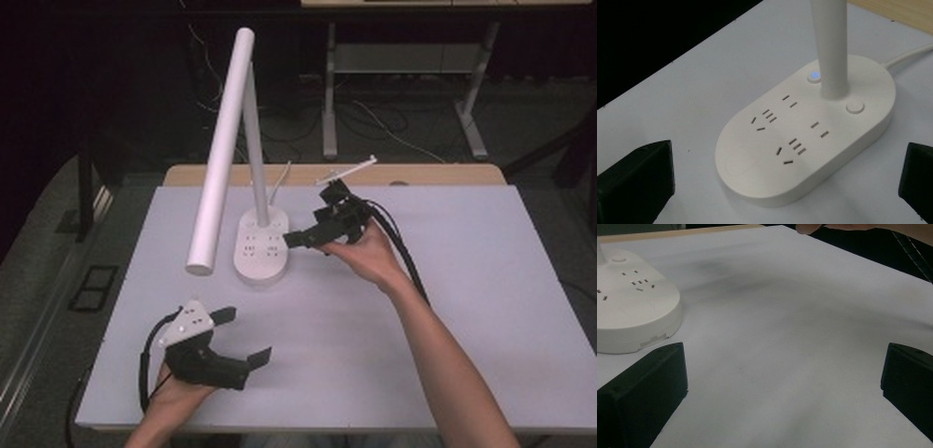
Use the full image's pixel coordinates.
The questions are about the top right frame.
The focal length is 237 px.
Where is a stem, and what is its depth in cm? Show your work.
Pixel: (830, 42)
Edges: (818, 50), (846, 49)
Size in pixels = √((846 - 818)² + (50 - 49)²) = 28 px
Physical size ≈ 2.1 cm
Distance from the camera = focal length × physical size / size in pixels = 237 × 2.1 / 28 = 17.8 cm
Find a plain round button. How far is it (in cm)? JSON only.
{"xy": [855, 107], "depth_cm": 20.1}
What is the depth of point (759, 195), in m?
0.19
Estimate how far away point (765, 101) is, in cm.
23.9
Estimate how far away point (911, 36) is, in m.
0.27
